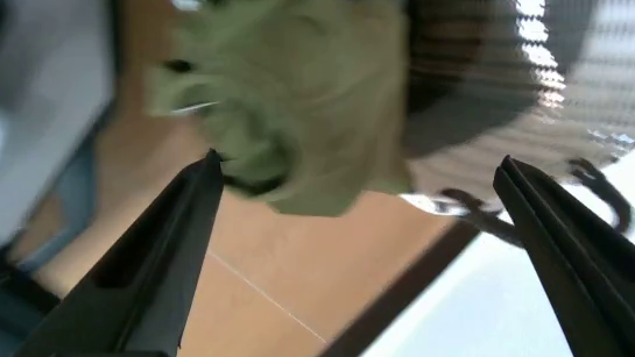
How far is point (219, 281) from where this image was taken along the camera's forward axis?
0.686 metres

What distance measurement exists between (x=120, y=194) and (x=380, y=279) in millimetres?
521

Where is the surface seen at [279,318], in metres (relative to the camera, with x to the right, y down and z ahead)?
(-0.075, 0.278, 0.750)

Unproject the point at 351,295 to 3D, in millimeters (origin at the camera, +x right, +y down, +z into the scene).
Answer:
(72, 248, 792)

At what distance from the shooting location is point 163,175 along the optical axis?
1.860ft

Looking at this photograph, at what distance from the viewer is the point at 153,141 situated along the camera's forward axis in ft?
1.807

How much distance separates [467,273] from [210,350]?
1.761 feet

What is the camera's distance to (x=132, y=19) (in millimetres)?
488

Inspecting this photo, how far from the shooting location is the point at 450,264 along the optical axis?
0.806m

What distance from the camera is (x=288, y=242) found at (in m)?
0.705

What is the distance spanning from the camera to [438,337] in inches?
28.92

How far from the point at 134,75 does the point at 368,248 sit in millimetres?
512

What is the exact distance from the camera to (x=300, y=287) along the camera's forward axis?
746 mm

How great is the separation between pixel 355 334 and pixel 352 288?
0.109 m

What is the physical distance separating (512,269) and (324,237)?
0.374 meters

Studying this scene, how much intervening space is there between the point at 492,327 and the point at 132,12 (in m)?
0.766

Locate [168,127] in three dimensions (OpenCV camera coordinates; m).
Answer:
(-0.213, -0.073, 0.555)

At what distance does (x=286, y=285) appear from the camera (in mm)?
734
